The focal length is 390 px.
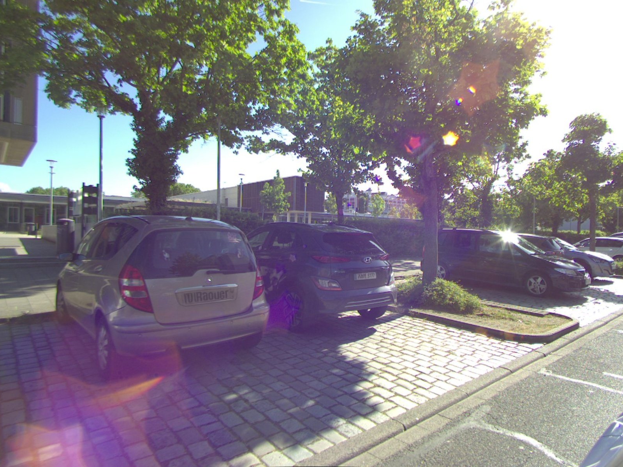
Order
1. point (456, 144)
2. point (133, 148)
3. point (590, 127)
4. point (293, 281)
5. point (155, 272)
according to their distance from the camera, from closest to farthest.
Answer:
1. point (155, 272)
2. point (293, 281)
3. point (456, 144)
4. point (133, 148)
5. point (590, 127)

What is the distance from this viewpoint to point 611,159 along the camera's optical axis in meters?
13.7

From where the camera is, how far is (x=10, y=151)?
20.3 meters

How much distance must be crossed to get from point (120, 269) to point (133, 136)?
33.4 ft

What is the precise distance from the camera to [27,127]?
17.4m

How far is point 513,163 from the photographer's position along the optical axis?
32.7 m

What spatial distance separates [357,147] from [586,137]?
10.7 metres

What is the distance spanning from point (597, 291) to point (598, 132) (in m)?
6.76

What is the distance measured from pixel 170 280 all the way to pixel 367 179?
16164 millimetres

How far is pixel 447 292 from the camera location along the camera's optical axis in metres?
7.28

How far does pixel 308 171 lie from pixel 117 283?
1552 cm

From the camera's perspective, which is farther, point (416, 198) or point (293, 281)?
point (416, 198)

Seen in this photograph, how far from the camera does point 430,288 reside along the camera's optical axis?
7.44 meters

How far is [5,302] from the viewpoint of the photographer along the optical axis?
6.51 meters

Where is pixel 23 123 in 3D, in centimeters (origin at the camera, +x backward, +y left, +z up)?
(-1723, 1277, 468)

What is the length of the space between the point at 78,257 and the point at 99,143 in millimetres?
9417

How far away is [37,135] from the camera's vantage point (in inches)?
692

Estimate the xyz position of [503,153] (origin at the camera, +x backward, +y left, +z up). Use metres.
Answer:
(-29.98, -15.01, 6.00)

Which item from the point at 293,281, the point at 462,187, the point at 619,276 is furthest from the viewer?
the point at 462,187

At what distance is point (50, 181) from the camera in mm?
24191

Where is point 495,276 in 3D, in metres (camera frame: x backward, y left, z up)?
(-10.13, -4.85, -1.08)

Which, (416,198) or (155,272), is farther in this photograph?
(416,198)

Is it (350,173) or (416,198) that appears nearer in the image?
(350,173)
